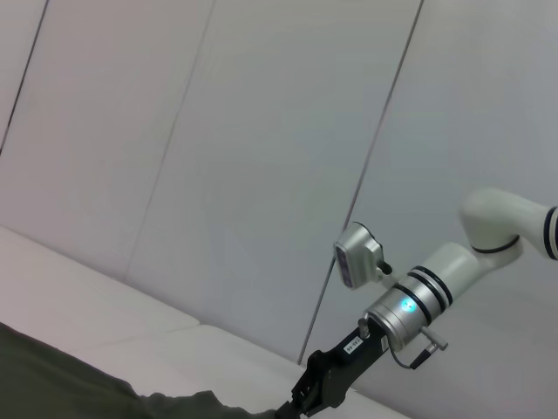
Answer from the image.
(1) Which is the more faraway one, pixel (x=454, y=69) or pixel (x=217, y=33)? Answer in a sentence.
Solution: Pixel (x=217, y=33) is deeper.
(2) How much further from the camera does pixel (x=54, y=204) appear to be than pixel (x=272, y=40)? Answer in inches. No need to be exact. Answer in a sentence.
Solution: It's 6 inches farther away.
(3) From where the camera stands, is pixel (x=148, y=278) or pixel (x=22, y=299) closer? Answer in a sentence.
Solution: Pixel (x=22, y=299) is nearer the lens.
(4) If I'm looking through this camera, how far away is pixel (x=164, y=374)? Answer in inches. No need to be exact. Answer in a sentence.
Solution: I'd say 25 inches.
